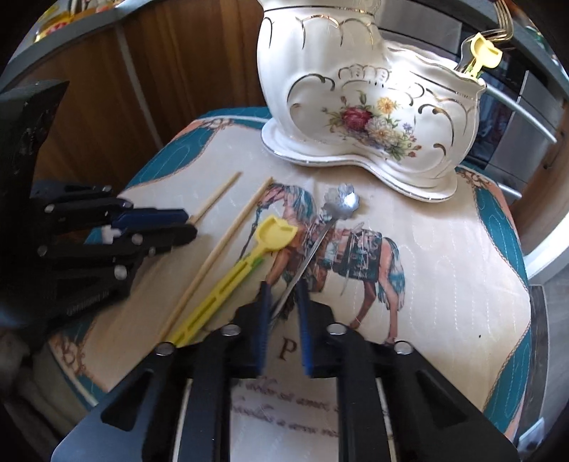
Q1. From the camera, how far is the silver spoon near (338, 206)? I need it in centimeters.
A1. 15.9

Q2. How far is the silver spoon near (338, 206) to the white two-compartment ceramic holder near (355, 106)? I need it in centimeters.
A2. 7.4

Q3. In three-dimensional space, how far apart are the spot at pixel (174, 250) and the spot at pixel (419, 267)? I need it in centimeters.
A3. 17.6

